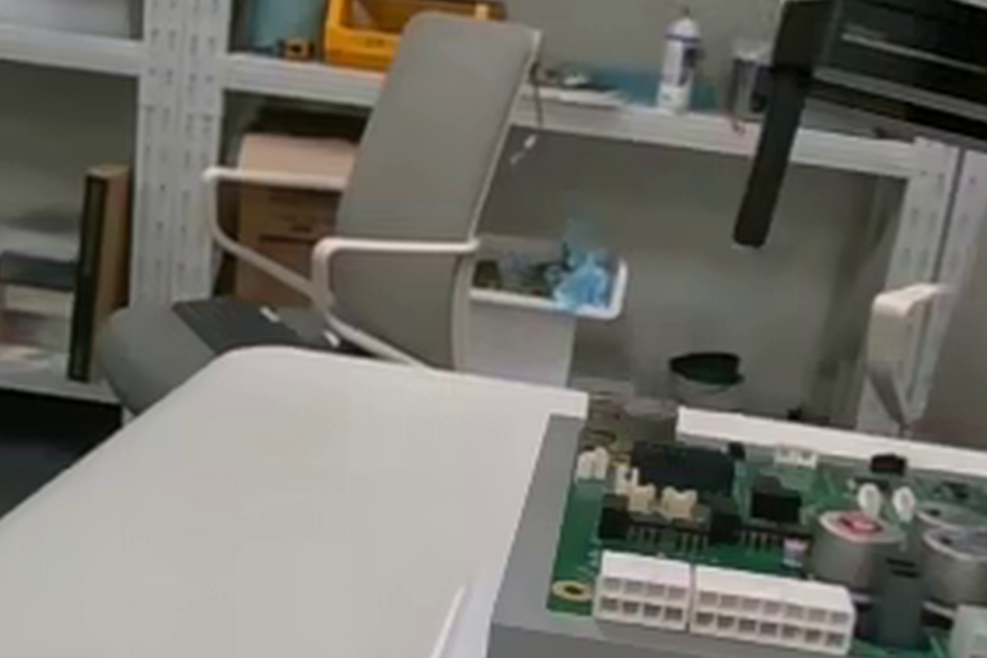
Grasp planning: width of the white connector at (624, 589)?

About 0.8 inches.

